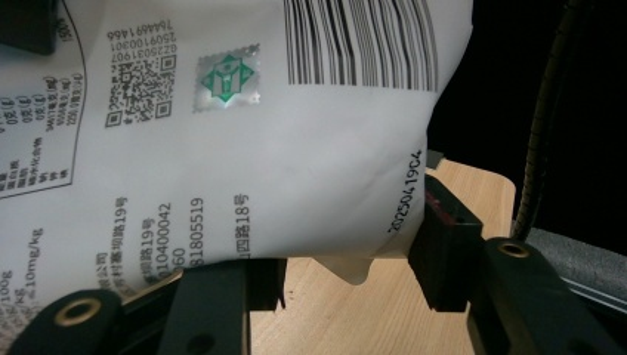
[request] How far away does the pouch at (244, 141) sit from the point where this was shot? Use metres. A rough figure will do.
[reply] Somewhere near 0.06 metres.
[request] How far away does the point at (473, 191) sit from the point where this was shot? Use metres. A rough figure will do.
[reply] Somewhere near 0.33 metres.
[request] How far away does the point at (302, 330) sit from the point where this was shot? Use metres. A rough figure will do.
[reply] Somewhere near 0.20 metres.
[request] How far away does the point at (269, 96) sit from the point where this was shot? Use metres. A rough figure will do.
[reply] Somewhere near 0.06 metres.
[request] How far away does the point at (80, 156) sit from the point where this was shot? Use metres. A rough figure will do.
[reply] Somewhere near 0.07 metres.
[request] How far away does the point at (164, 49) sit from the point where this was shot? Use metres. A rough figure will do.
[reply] Somewhere near 0.07 metres.
